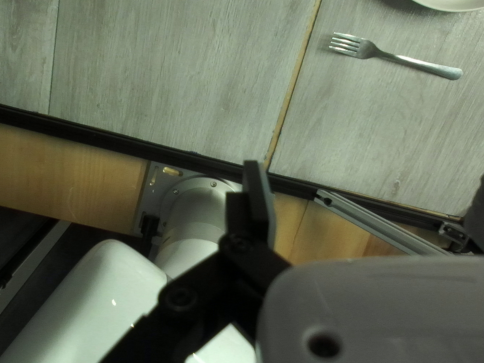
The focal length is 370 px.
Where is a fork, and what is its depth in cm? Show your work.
Pixel: (354, 46)
Endpoints: (331, 40), (460, 76)
Apparent size = √((460 - 331)² + (76 - 40)²) = 134 px
Physical size ≈ 17.3 cm
Distance from the camera = focal length · physical size / apparent size = 370 · 17.3 / 134 = 47.8 cm
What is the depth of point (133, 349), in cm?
8.6
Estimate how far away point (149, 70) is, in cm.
48.3
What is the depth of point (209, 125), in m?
0.506
